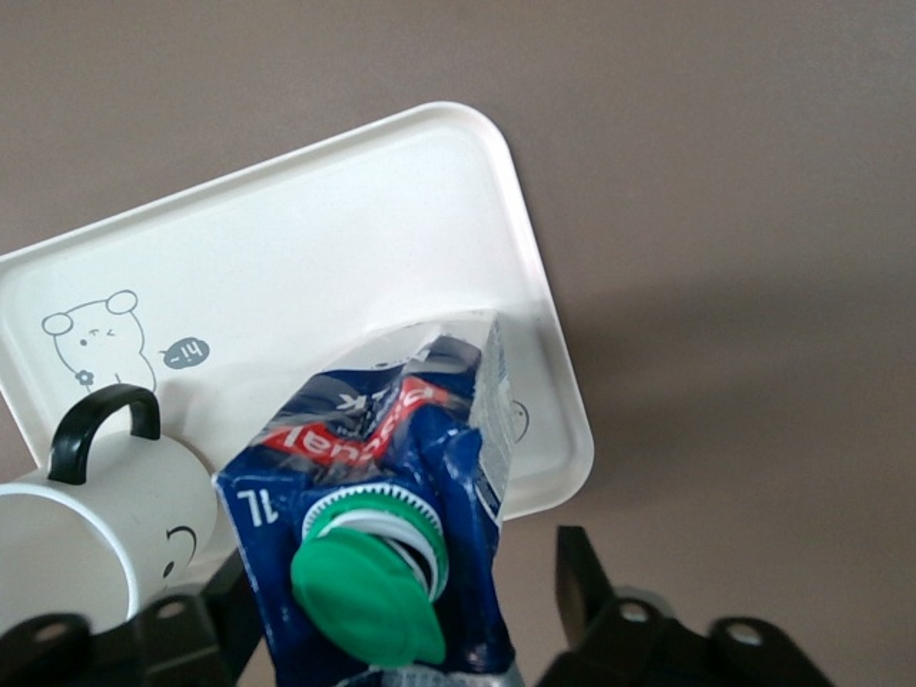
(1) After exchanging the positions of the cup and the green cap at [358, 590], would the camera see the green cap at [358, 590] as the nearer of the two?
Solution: no
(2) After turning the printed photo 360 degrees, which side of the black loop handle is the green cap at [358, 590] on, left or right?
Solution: right
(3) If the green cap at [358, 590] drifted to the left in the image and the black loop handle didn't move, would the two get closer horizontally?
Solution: yes
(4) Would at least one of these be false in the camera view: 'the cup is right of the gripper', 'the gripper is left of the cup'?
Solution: yes
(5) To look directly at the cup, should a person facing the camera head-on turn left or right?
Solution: right
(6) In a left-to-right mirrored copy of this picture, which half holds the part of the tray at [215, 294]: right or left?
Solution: right
